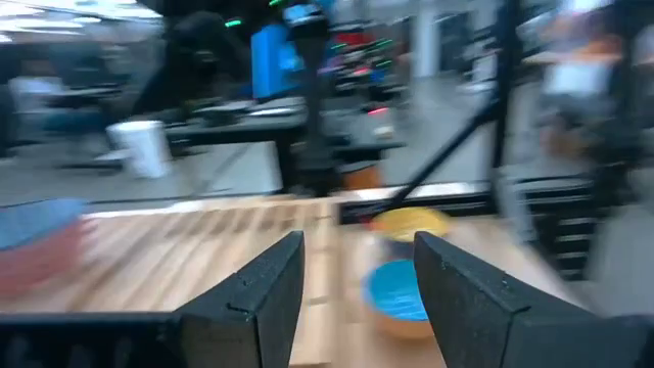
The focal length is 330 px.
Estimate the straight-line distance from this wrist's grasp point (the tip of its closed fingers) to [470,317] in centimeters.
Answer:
4.4

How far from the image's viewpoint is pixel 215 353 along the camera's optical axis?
0.043m

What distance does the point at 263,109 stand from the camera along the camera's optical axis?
1.285m

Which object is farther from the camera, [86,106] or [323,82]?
[86,106]

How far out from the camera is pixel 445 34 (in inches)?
165.88

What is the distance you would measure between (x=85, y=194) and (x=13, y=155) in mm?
1775

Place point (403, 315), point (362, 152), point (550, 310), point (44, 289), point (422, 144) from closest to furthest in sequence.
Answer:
point (550, 310)
point (44, 289)
point (403, 315)
point (362, 152)
point (422, 144)

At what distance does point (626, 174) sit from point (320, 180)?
0.629 meters

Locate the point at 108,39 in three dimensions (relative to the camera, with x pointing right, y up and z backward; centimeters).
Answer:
(-251.8, 168.5, -373.1)

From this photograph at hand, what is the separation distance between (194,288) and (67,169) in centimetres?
501.4

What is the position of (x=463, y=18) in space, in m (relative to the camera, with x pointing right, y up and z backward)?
(1.676, 2.114, -4.124)

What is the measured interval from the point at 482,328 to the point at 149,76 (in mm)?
329

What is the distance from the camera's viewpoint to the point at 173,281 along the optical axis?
0.297 meters

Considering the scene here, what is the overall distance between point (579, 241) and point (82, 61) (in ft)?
15.856

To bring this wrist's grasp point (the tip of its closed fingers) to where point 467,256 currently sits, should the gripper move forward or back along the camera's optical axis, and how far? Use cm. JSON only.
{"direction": "back", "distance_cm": 2.4}

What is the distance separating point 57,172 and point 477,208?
5.006 metres

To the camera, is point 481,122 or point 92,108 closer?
point 481,122

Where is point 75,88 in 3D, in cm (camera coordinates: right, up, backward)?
(-298.7, 115.9, -383.9)

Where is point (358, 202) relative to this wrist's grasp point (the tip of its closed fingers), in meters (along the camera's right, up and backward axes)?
(0.054, -0.016, -0.639)

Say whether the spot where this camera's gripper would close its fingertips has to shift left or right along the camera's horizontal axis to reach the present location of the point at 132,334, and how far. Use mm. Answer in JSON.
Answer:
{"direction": "left", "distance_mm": 31}

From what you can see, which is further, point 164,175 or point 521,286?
point 164,175

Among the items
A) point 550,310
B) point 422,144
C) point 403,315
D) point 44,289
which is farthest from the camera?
point 422,144

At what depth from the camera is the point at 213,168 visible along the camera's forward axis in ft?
12.817

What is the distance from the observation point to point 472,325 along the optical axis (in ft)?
0.233

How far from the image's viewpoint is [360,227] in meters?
0.694

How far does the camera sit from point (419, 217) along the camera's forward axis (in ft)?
2.057

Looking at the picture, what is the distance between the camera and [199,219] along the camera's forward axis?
0.414 m
